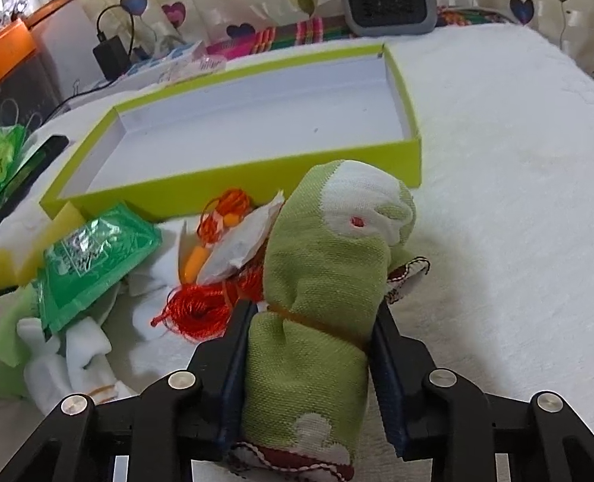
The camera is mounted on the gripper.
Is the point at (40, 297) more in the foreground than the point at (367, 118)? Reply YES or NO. YES
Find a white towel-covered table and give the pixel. (577, 235)
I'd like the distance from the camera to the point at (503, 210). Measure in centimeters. 17.6
